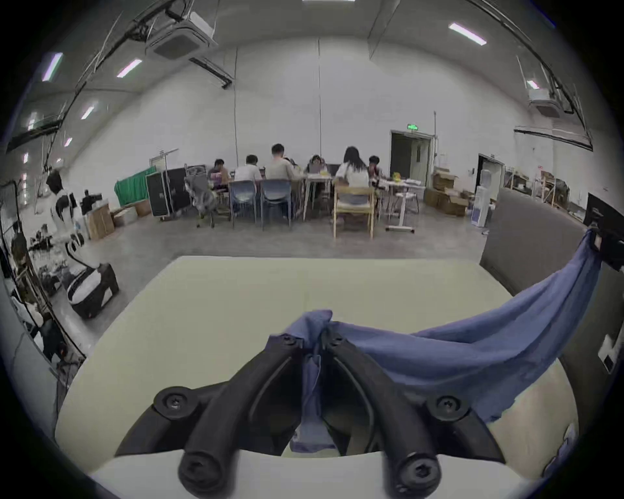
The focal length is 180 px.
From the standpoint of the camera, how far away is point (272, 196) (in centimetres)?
261.4

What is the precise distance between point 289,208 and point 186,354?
2.449 m

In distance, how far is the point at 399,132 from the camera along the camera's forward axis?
14.431 feet

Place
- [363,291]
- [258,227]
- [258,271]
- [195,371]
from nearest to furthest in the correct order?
[195,371] → [363,291] → [258,271] → [258,227]

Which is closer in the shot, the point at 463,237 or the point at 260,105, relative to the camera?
the point at 463,237

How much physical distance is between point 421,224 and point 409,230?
708mm

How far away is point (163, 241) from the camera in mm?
2620

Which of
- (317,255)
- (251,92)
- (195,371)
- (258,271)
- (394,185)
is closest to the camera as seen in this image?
(195,371)

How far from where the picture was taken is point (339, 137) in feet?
15.190

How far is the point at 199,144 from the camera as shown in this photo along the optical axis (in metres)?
4.736

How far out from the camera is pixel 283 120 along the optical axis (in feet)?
14.574

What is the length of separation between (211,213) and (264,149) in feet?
9.508

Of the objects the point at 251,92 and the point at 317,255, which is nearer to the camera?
the point at 317,255

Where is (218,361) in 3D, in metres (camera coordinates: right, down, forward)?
(-0.280, 0.334, 0.445)

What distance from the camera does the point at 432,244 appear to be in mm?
2296

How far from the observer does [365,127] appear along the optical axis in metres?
4.425

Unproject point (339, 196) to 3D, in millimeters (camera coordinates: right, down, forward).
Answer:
(378, -748, 2482)

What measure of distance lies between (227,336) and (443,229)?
3676mm

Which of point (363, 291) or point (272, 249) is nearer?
point (363, 291)

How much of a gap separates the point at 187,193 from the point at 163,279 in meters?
4.800

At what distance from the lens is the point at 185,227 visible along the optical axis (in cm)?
323.4

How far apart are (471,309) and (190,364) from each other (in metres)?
1.063

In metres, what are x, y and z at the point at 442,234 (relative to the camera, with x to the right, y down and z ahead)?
(2.248, -0.284, 2.680)
